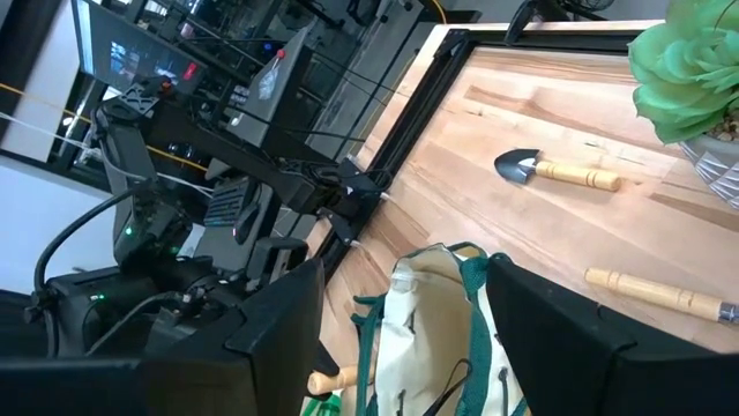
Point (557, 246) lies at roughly 40 centimetres from the camera.
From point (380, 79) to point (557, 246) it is 285 centimetres.
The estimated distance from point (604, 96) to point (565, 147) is 7 centimetres.
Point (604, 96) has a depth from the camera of 42 centimetres.
